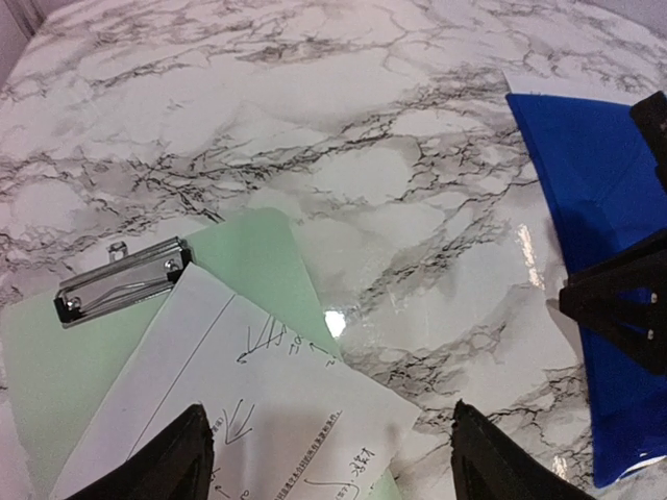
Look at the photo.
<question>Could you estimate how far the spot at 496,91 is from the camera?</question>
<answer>Approximately 26.5 centimeters.</answer>
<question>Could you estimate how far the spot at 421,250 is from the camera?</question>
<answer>Approximately 20.7 centimeters.</answer>
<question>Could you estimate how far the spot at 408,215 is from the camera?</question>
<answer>Approximately 21.5 centimeters.</answer>
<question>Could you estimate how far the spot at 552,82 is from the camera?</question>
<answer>Approximately 27.9 centimeters.</answer>
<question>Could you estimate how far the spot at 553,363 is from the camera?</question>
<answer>Approximately 18.3 centimeters.</answer>
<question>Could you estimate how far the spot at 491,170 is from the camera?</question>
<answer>Approximately 23.2 centimeters.</answer>
